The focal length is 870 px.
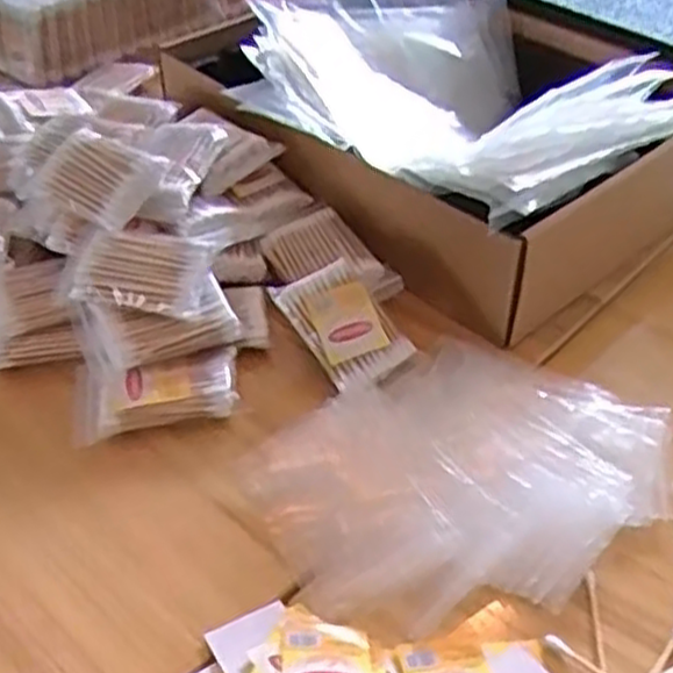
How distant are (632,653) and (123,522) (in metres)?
0.253

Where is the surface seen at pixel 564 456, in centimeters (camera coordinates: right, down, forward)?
(12.1, 6.3, 45.9)

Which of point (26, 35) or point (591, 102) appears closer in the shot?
point (591, 102)

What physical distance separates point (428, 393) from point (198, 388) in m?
0.131

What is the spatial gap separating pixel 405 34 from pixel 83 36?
1.136ft

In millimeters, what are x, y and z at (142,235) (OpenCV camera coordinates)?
(-120, -63, 536)

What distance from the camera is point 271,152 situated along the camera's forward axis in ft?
1.982

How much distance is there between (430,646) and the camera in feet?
1.296

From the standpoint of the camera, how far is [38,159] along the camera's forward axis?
0.588 metres

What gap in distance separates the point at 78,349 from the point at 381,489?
21.2 centimetres

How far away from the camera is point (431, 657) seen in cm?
39.1

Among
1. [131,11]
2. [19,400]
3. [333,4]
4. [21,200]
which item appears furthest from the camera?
[131,11]

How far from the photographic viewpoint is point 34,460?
1.553 ft

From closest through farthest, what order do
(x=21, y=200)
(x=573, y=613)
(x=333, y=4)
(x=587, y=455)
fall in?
(x=573, y=613), (x=587, y=455), (x=21, y=200), (x=333, y=4)

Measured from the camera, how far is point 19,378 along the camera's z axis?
52.2 centimetres

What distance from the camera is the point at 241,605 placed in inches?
16.17

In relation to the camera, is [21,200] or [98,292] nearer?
[98,292]

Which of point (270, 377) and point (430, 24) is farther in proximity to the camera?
point (430, 24)

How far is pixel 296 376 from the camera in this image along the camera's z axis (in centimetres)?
52.8

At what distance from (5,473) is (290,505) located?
158mm

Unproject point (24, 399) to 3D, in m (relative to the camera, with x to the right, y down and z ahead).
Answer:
(-0.182, 0.037, 0.509)

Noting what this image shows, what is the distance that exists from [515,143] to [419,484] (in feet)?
0.655

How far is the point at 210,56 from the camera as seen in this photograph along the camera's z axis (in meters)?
0.696
